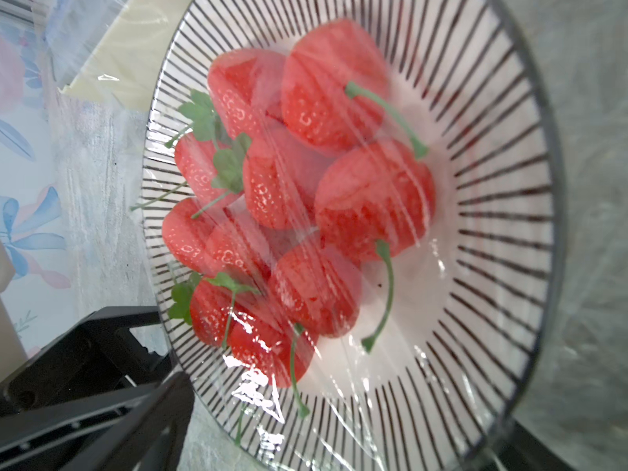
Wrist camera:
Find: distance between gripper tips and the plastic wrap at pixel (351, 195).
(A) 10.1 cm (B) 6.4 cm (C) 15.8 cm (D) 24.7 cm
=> B
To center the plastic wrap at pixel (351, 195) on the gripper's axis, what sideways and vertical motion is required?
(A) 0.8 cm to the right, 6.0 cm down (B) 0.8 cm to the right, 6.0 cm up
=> B
